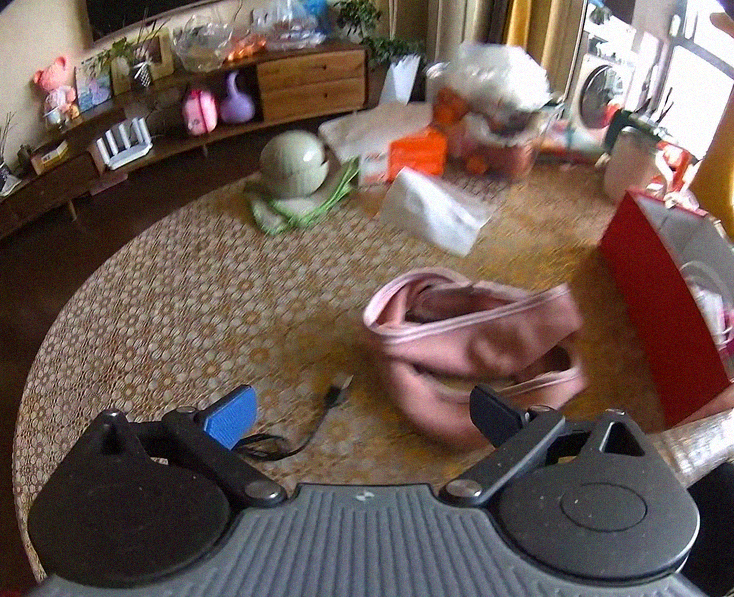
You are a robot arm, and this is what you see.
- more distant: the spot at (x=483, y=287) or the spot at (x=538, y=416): The spot at (x=483, y=287).
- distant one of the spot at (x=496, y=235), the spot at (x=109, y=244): The spot at (x=109, y=244).
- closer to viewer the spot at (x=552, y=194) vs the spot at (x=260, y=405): The spot at (x=260, y=405).
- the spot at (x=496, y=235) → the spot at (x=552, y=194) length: 18.2 centimetres.
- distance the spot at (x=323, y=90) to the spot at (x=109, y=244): 119.0 centimetres.
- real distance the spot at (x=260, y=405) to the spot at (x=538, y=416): 24.6 centimetres.
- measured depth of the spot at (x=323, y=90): 138.2 centimetres.
